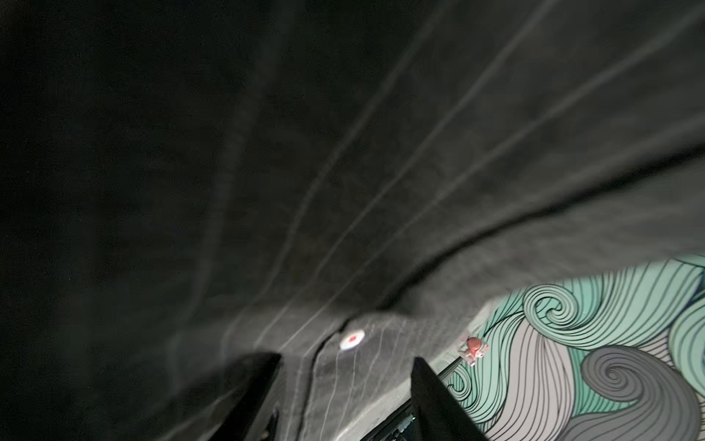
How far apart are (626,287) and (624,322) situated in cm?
6.8

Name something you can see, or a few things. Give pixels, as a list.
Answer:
- small white button (351, 339)

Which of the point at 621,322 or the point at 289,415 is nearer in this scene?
the point at 289,415

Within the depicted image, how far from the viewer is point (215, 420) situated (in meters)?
0.089

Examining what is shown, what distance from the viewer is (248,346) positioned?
7.9cm

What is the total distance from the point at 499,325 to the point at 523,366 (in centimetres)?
10.0

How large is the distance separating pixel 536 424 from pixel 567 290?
0.327 meters

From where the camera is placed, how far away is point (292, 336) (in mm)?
89

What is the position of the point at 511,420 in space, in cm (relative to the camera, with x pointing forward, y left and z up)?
(65.0, -43.4, -48.0)

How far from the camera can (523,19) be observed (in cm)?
3.8

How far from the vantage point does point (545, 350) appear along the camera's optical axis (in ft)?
1.967

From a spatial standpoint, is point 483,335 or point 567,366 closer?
point 567,366

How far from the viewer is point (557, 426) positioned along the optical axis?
58.5 cm

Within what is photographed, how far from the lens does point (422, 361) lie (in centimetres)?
8.4

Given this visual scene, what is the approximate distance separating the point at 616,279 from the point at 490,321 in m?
0.274

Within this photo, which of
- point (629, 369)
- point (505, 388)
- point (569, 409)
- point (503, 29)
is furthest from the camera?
point (505, 388)

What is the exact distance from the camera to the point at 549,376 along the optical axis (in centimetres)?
59.6

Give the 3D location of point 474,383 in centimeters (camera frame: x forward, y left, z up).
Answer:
(70.9, -36.6, -42.3)
